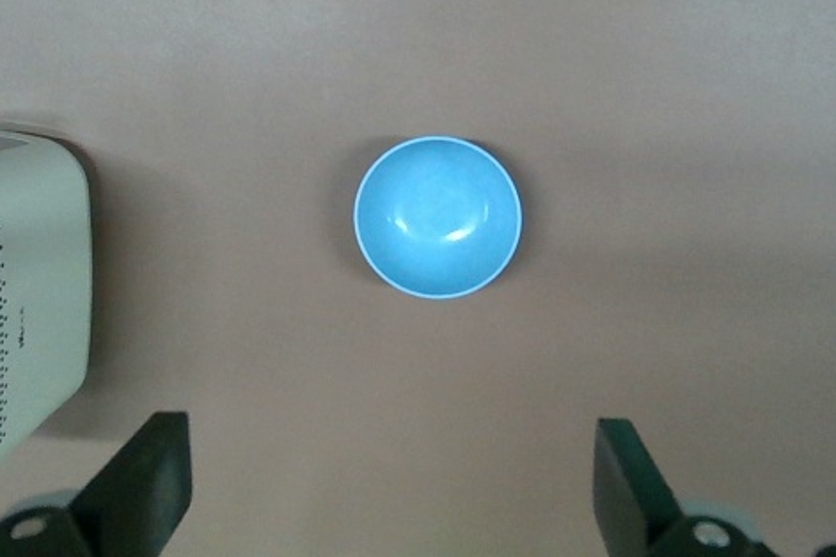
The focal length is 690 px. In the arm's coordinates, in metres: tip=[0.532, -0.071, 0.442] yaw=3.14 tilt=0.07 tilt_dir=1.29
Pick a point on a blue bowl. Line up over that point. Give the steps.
Blue bowl: at (437, 213)
Going straight down, the gripper lands at: (435, 188)
Offset right in the picture ≈ 0.001 m
Offset up in the picture ≈ -0.023 m
Picture right, in the arm's axes = (cos(yaw), sin(yaw)) = (cos(3.14), sin(3.14)) = (-1.000, 0.002)
Picture up, in the arm's axes = (-sin(yaw), cos(yaw)) = (-0.002, -1.000)
Move = offset right · picture right + offset up · picture up = 0.001 · (-1.000, 0.002) + (-0.023) · (-0.002, -1.000) = (-0.001, 0.023) m
Goal = tip + move = (0.532, -0.071) + (-0.001, 0.023) = (0.531, -0.048) m
Distance to move = √((-0.001)² + 0.023²) = 0.023 m
Lined up already (within 0.02 m)? 0.023 ≥ 0.02, so no
